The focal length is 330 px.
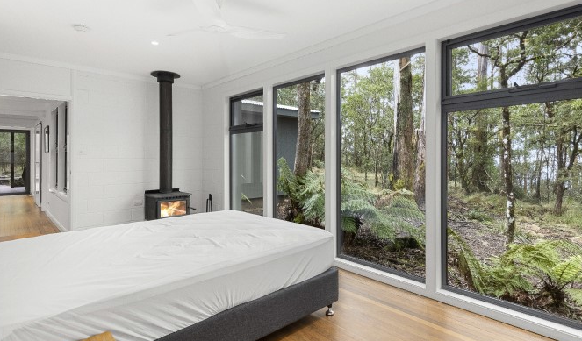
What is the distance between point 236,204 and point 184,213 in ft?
2.86

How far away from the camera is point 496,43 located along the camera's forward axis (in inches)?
108

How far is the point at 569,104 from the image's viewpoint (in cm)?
238

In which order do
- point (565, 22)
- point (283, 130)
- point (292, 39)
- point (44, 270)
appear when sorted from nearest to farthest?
point (44, 270) < point (565, 22) < point (292, 39) < point (283, 130)

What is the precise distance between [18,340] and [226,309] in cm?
95

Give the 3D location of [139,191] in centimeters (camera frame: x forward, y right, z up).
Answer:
(543, -254, -35)

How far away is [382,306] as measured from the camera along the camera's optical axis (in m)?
2.78

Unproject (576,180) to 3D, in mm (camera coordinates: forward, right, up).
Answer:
(2380, 2020, -67)

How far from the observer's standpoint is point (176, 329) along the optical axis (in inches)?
65.3

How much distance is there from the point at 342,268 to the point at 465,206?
1472 mm

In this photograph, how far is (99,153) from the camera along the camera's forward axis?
500 centimetres

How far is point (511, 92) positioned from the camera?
2.59 meters

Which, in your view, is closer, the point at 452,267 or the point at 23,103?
the point at 452,267

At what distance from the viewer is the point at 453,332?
7.83 feet

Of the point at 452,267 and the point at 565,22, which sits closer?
the point at 565,22

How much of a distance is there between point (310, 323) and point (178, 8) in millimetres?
2937

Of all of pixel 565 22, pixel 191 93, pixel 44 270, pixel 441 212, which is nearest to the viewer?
pixel 44 270

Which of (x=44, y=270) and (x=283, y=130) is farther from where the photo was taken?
(x=283, y=130)

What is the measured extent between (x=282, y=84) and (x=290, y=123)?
548mm

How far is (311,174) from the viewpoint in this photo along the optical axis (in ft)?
14.1

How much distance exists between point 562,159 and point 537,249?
701mm

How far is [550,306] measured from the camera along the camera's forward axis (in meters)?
2.50

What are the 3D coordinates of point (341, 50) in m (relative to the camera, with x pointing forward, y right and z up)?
(3.69, 0.57, 1.35)
